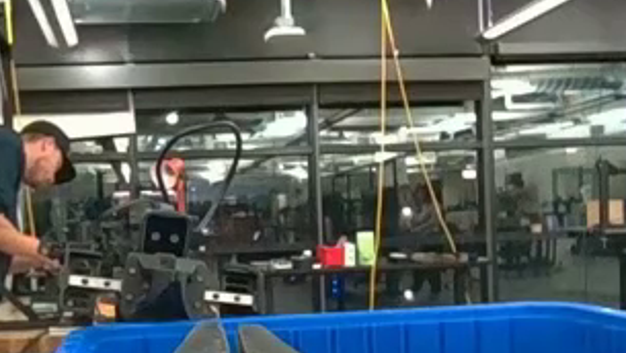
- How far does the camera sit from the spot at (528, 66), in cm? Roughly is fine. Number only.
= 570
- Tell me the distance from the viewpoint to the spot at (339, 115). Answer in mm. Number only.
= 5471
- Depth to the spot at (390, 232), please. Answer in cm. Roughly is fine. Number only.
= 535
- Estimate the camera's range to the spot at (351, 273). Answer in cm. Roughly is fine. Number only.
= 472
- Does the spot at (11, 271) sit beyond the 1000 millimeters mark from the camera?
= Yes.
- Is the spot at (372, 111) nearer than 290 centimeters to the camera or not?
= No.
